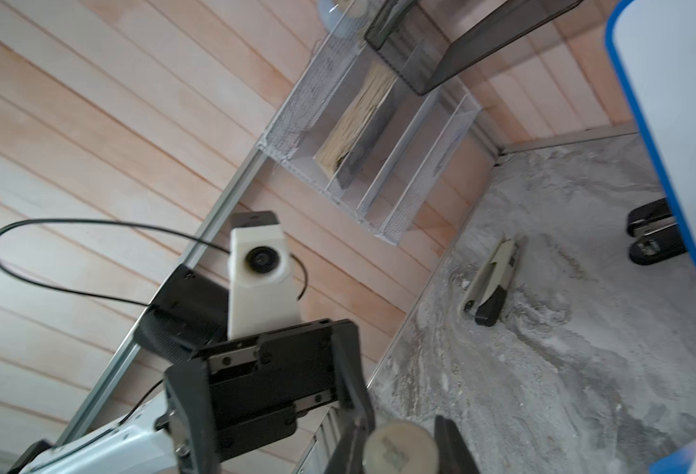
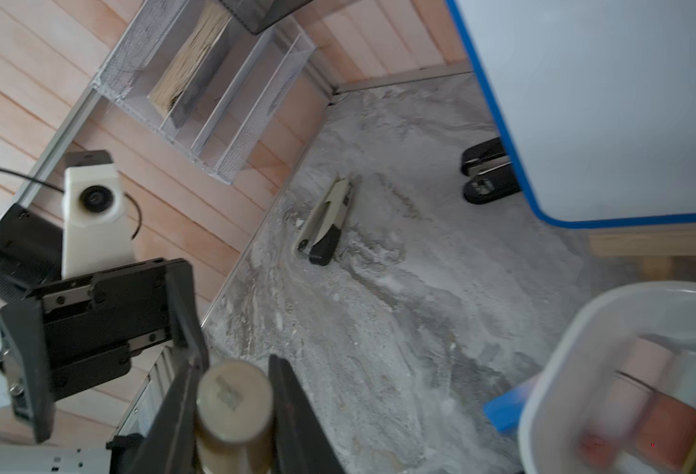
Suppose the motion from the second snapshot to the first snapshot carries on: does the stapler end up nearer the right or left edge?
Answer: right
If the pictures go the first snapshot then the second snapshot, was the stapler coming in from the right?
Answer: yes
